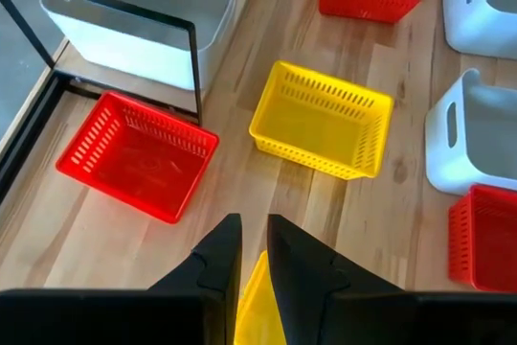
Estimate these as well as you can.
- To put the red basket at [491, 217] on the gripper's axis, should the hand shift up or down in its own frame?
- down
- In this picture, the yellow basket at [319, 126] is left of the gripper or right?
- right
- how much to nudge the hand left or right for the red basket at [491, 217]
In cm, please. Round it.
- 32 cm right
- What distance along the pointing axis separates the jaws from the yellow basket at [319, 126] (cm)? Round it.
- 33 cm
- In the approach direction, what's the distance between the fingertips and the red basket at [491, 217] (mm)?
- 248 mm
